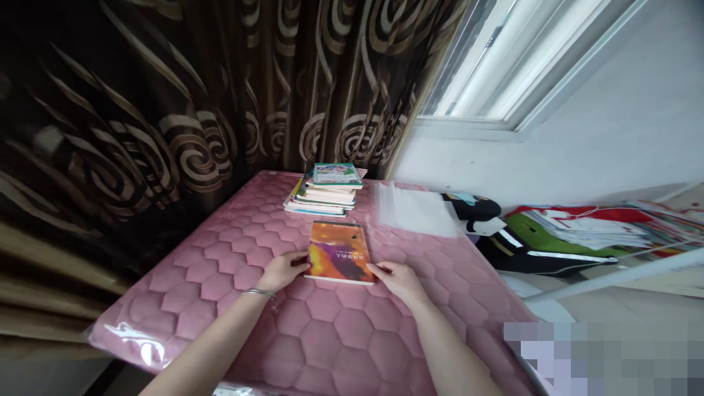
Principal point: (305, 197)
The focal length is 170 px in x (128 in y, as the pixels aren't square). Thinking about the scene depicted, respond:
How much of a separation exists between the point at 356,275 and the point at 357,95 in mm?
742

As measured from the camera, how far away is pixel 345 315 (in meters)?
0.33

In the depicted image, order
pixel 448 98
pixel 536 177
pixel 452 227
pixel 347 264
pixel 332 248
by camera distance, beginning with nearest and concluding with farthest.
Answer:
pixel 347 264, pixel 332 248, pixel 452 227, pixel 536 177, pixel 448 98

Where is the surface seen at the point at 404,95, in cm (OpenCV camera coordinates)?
(34.1, -46.8, 59.7)

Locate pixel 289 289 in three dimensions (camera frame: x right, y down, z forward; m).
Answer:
(-0.034, 0.257, 0.363)

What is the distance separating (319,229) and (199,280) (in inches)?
12.64

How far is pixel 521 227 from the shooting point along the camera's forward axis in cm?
106.2

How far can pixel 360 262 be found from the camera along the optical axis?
15.99 inches

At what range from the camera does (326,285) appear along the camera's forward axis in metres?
0.38

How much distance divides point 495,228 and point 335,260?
112.8cm

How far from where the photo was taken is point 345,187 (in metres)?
0.52

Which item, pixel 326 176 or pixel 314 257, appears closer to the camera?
pixel 314 257

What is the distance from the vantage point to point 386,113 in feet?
1.99

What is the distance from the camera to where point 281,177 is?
83.6cm

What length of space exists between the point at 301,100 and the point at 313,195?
52.0 centimetres

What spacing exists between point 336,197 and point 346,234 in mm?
145

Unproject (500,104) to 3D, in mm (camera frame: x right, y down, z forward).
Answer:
(959, -606, 849)

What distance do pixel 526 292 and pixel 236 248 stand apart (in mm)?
1627

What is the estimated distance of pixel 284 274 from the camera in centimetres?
32.7

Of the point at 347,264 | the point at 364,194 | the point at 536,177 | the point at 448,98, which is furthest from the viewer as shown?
the point at 448,98

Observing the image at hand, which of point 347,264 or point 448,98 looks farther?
point 448,98

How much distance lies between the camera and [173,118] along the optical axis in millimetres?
369

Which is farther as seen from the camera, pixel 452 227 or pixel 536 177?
pixel 536 177
